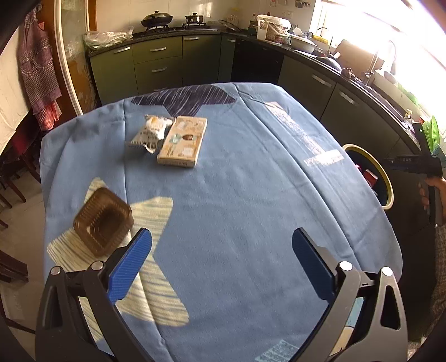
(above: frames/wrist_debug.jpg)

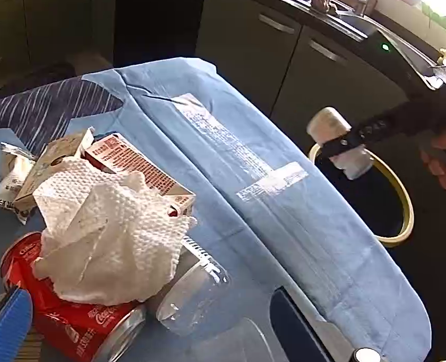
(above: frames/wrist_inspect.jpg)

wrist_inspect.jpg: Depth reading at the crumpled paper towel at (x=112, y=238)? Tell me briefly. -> Roughly 199 mm.
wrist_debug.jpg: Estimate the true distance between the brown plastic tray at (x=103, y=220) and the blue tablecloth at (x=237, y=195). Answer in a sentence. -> I'd say 180 mm.
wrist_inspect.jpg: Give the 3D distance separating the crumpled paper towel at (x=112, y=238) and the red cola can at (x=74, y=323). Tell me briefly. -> Straight line: 62 mm.
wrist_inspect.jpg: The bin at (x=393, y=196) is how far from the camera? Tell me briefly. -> Looks like 582 mm.
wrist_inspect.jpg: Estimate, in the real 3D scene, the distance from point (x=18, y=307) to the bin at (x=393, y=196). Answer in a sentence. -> The distance is about 644 mm.
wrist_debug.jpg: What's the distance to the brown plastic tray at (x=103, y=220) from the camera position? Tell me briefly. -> Close to 179 mm.
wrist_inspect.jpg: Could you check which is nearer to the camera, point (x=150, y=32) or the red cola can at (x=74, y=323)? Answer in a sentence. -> The red cola can at (x=74, y=323) is the nearer one.
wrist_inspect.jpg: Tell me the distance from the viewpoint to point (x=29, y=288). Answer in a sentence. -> The camera is 186 mm from point (x=29, y=288).
